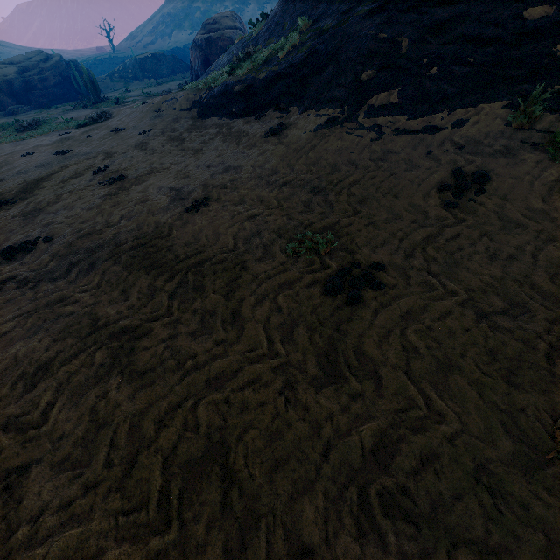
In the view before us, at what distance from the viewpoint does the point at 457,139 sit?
4895 millimetres

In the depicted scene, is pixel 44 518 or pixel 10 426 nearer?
pixel 44 518

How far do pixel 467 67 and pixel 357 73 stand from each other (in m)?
2.57

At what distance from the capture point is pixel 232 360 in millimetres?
2652

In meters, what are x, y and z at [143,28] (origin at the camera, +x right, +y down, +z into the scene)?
(-36.11, -66.77, 74.31)

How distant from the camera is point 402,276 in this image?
3268 millimetres

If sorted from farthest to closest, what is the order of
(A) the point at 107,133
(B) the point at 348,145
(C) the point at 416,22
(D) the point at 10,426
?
(A) the point at 107,133 > (C) the point at 416,22 > (B) the point at 348,145 > (D) the point at 10,426

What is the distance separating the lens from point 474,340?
97.8 inches

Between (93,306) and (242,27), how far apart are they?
32845 millimetres

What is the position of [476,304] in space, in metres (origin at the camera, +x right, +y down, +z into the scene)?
(1.97, 0.24, 2.81)

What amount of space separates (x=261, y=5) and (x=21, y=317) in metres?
89.9

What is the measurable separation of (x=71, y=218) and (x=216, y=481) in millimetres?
6269

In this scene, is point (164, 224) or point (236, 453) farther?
point (164, 224)

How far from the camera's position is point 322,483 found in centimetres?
183

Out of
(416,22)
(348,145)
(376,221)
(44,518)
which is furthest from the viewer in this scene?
(416,22)

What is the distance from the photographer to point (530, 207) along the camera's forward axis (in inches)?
143

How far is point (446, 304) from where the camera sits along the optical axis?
2.83 m

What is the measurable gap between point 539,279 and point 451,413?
1935 millimetres

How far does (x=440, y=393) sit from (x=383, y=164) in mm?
4275

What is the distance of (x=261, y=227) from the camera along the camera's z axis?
4.57 m

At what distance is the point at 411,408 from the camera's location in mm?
2139

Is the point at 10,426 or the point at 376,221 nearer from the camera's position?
the point at 10,426

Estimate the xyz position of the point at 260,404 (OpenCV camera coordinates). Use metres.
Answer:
(-0.16, 1.03, 2.31)
